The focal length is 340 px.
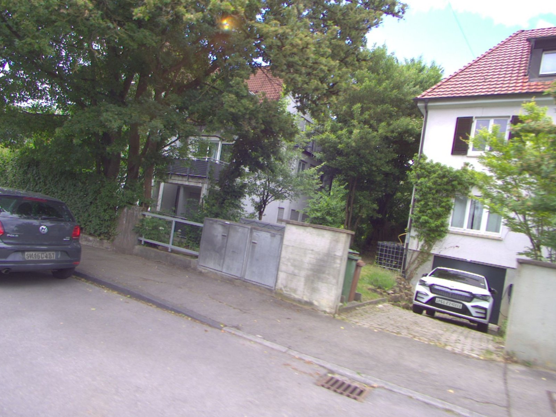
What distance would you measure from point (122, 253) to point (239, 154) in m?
4.17

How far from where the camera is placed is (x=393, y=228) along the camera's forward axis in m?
23.9

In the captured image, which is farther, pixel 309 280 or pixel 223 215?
pixel 223 215

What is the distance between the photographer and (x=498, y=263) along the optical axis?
517 inches

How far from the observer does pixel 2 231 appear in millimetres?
4855

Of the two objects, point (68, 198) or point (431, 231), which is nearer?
point (68, 198)

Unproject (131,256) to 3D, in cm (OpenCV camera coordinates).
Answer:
(-371, 118, 853)

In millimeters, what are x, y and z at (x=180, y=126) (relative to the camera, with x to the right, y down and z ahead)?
(-2167, -1751, 7598)

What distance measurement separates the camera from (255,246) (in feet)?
22.6

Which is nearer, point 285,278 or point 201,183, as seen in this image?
point 285,278

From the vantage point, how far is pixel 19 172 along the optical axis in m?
10.9

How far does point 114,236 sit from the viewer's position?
29.4ft

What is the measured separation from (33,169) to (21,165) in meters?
0.67

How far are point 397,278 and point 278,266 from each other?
29.0ft

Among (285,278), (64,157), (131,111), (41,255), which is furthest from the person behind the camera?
(64,157)

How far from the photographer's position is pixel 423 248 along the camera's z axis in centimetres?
1452

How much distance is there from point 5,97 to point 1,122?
1.80 metres

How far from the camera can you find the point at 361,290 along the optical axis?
30.4ft

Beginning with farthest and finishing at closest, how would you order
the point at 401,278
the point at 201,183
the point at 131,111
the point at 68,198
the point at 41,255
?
the point at 201,183 > the point at 401,278 > the point at 68,198 > the point at 131,111 > the point at 41,255

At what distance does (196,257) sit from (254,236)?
210 centimetres

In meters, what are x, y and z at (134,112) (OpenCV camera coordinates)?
(-3.06, -1.96, 7.25)

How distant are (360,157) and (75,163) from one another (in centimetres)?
1413

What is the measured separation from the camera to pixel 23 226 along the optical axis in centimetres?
500
